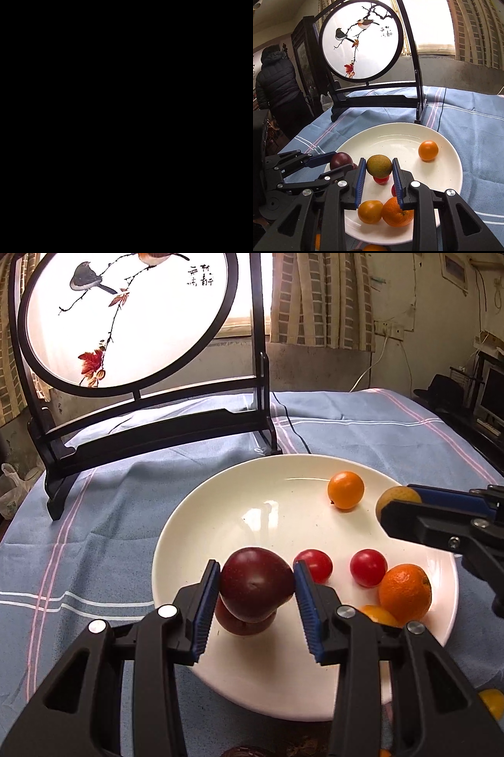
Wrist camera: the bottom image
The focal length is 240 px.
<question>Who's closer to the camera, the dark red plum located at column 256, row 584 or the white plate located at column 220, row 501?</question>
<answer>The dark red plum.</answer>
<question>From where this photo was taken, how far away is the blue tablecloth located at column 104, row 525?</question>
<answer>23.6 centimeters.</answer>
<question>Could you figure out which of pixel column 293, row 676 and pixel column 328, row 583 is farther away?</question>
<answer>Pixel column 328, row 583.</answer>
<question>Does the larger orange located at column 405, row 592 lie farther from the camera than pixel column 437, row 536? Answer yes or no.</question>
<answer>Yes.</answer>
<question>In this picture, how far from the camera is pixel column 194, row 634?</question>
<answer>7.0 centimeters.</answer>
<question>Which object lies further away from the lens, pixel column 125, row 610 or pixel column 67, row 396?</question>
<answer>Pixel column 67, row 396.</answer>
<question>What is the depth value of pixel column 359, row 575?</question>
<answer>16.3 centimeters.</answer>
